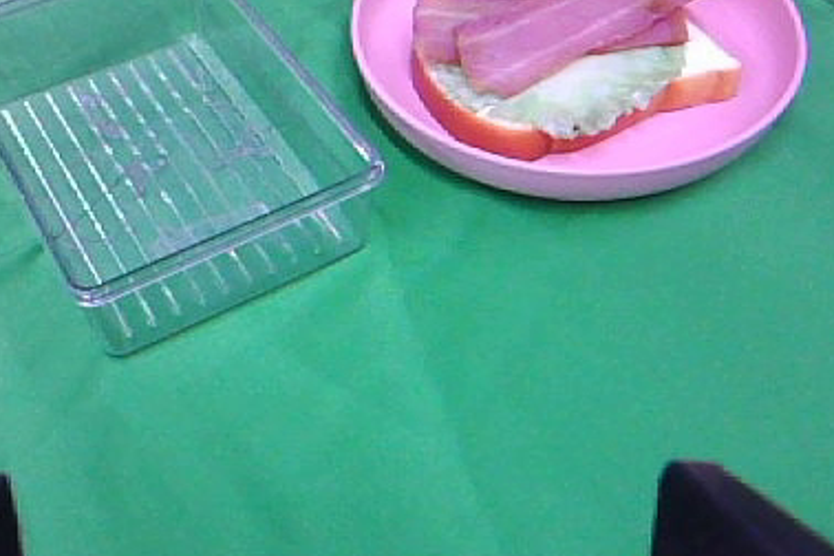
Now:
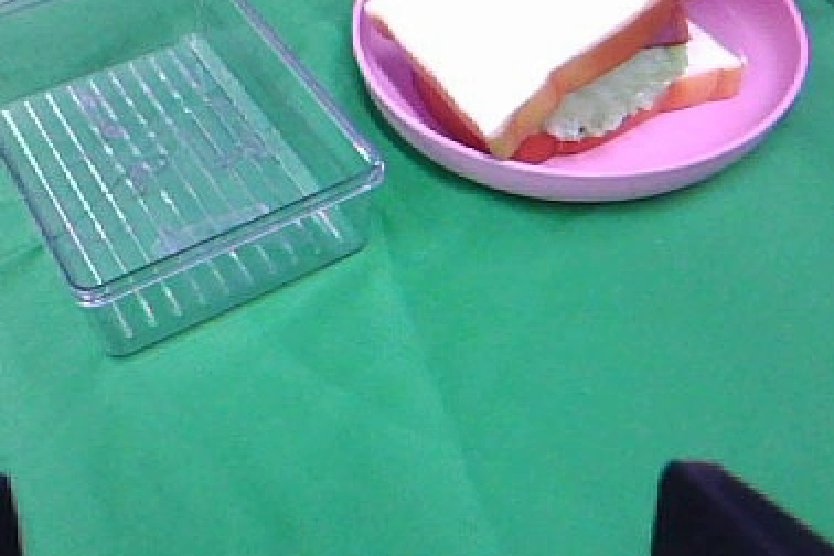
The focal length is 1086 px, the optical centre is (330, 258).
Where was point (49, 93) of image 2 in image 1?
[48, 93]
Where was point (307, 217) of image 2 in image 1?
[307, 216]
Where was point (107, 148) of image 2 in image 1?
[106, 148]
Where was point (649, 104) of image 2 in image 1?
[645, 104]
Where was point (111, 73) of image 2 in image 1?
[110, 73]
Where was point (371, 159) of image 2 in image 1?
[371, 159]
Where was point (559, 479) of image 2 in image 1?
[558, 480]
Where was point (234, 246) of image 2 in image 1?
[234, 245]
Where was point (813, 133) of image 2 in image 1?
[811, 133]
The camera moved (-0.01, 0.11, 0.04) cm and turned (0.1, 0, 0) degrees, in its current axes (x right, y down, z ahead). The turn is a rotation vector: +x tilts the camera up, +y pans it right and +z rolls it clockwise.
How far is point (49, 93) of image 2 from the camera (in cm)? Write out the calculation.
In image 1: (48, 93)
Lens distortion: small
Without the rotation = (48, 93) rotated by (-0.1, 0, 0) degrees = (48, 95)
Parallax in y = 95 - 93 = 2 px, too small to triangulate
Depth ~ 54.2 cm
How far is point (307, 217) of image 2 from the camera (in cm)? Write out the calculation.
In image 1: (307, 216)
Lens distortion: small
Without the rotation = (307, 216) rotated by (-0.1, 0, 0) degrees = (307, 218)
Parallax in y = 218 - 217 = 1 px, too small to triangulate
Depth ~ 43.2 cm
